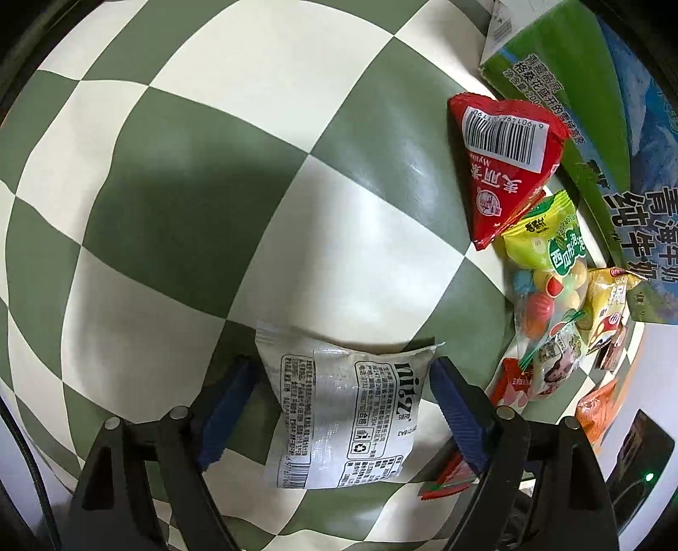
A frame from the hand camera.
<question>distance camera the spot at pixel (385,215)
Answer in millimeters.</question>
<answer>102 millimeters</answer>
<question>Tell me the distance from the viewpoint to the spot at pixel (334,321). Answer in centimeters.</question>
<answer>10.9 centimeters</answer>
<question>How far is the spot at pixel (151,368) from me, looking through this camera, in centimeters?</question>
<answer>8.9 centimeters</answer>
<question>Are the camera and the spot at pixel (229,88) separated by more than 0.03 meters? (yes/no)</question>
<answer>yes</answer>
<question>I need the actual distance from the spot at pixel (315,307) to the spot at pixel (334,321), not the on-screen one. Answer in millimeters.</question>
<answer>11 millimeters</answer>
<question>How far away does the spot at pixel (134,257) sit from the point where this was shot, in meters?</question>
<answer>0.079 meters</answer>
